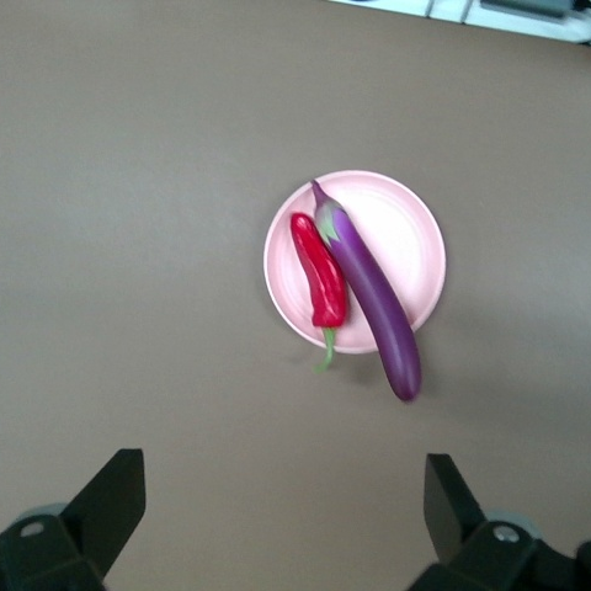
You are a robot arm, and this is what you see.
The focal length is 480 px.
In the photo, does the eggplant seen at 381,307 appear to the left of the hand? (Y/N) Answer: N.
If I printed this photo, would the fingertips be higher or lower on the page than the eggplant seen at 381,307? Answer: Lower.
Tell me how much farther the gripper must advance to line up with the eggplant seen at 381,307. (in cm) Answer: Approx. 33.5 centimeters.
